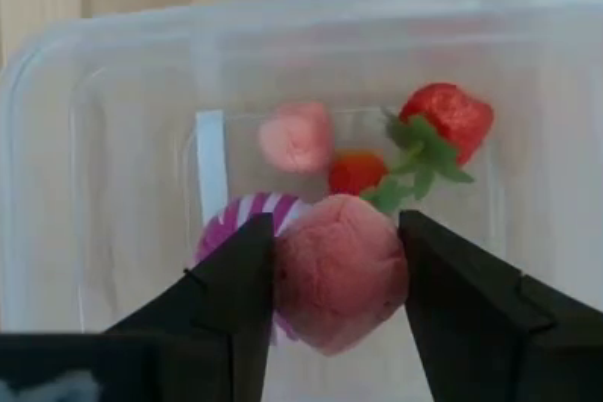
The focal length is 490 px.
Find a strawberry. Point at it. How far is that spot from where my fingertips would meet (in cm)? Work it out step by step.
Where the fingertips would meet: pixel (335, 231), depth: about 10.9 cm
Strawberry: pixel (446, 120), depth: about 16.9 cm
Ahead = object depth - fingertip depth = 16.9 - 10.9 = 6.0 cm
Right of the fingertips: about 4.4 cm
Down from the fingertips: about -2.8 cm
Straight-line distance = sqrt(ahead^2 + right^2 + down^2) = sqrt(6.0^2 + 4.4^2 + (-2.8)^2) = 7.9 cm
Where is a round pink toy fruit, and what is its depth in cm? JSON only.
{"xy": [335, 270], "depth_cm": 9.2}
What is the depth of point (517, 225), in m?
0.194
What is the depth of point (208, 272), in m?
0.074
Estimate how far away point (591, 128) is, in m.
0.189
